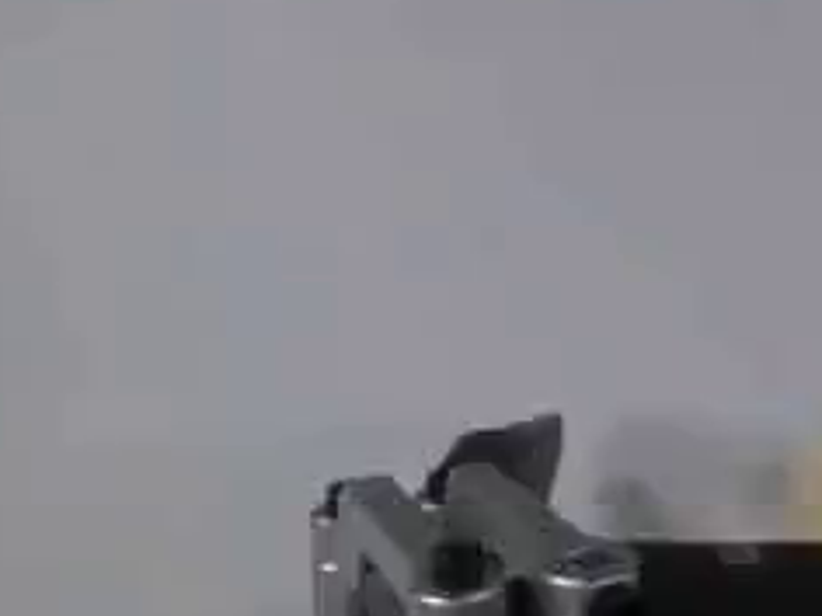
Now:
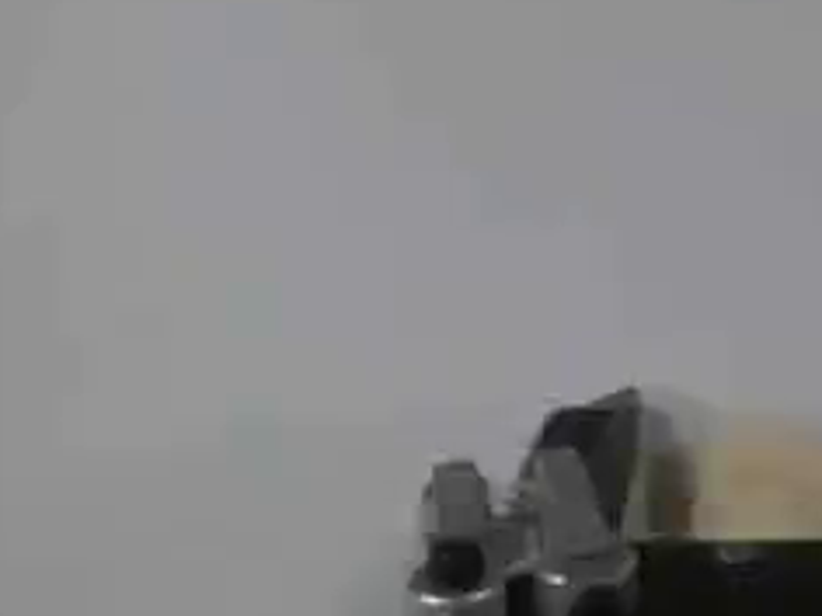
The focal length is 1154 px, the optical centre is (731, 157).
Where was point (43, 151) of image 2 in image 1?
[158, 178]
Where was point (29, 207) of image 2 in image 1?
[149, 231]
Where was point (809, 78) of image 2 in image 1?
out of view
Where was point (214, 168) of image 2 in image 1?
[316, 192]
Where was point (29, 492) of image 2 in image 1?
[166, 496]
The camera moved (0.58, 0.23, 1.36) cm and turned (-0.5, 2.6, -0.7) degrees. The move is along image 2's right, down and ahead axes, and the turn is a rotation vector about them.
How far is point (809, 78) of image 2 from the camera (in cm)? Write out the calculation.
Same point in image 1: out of view, so can't triangulate
Estimated depth ≈ 34.4 cm
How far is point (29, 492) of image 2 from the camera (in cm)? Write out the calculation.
Same point in image 1: (166, 496)
Lens distortion: small
With the camera's turn undone = (166, 496) rotated by (0.5, -2.6, 0.7) degrees = (97, 486)
Shift in x = 97 - 29 = 68 px
Pixels from centre = 97 - 731 = -634 px
Depth = (focal length × move right - pixels from centre × move ahead) / shift = (1154 × 0.58 - (-634) × 1.36) / 68 = (669.32 - (-862.24)) / 68 = 1531.56 / 68 = 22.5 cm
